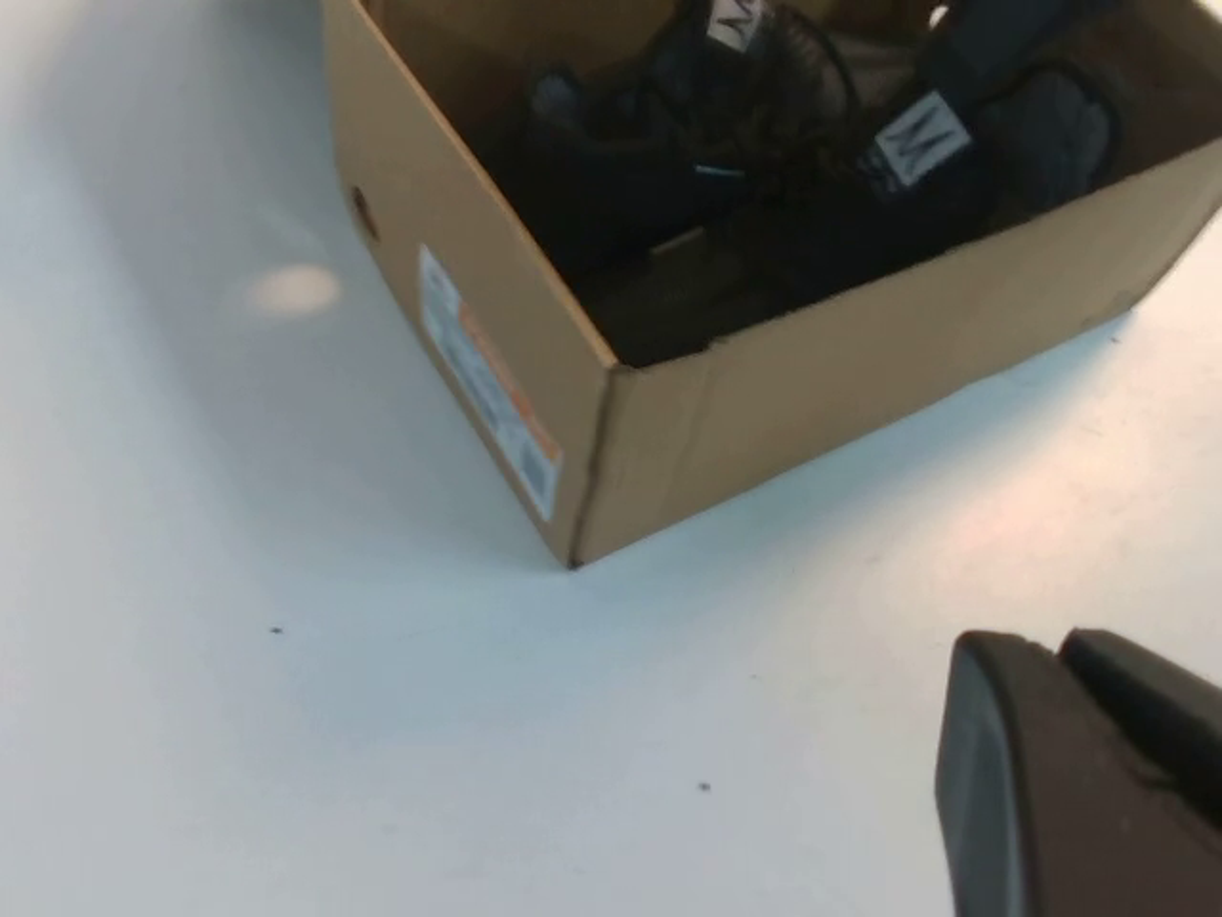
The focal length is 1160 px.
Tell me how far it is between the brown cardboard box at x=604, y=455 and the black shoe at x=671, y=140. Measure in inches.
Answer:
6.3 inches
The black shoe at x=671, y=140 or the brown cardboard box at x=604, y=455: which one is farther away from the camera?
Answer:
the black shoe
